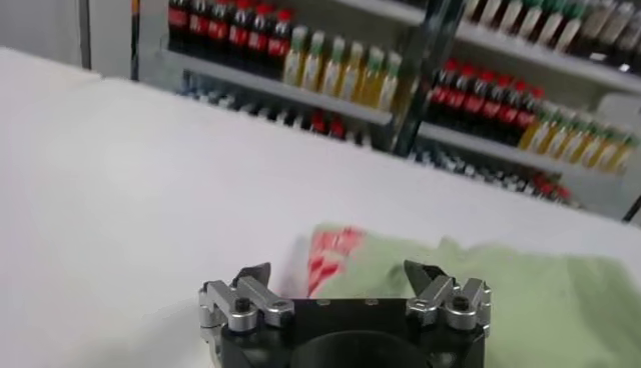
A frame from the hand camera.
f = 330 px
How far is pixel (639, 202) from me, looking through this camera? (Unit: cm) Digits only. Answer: 123.1
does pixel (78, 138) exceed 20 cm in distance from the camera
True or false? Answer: True
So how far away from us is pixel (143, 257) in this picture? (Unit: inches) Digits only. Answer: 9.8
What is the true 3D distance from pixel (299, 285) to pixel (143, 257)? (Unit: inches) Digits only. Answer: 4.8
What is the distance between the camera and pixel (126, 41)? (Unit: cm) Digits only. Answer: 172.1
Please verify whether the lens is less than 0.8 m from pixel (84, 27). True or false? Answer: False
